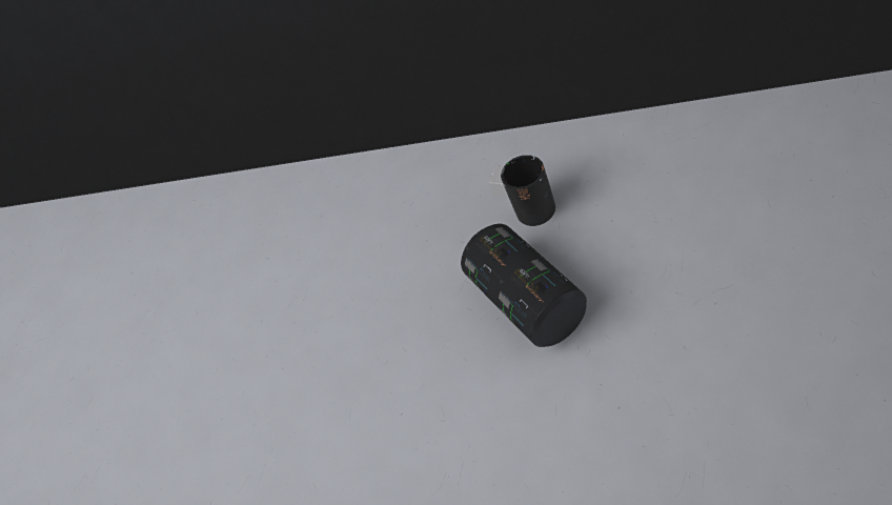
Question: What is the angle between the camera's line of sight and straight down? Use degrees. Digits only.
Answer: 40

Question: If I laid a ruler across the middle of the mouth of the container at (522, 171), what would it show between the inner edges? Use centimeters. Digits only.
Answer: 4.0

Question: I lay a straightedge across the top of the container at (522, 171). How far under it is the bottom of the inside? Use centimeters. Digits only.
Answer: 6.0

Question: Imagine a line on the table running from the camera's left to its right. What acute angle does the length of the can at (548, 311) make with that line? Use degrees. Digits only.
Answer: 55

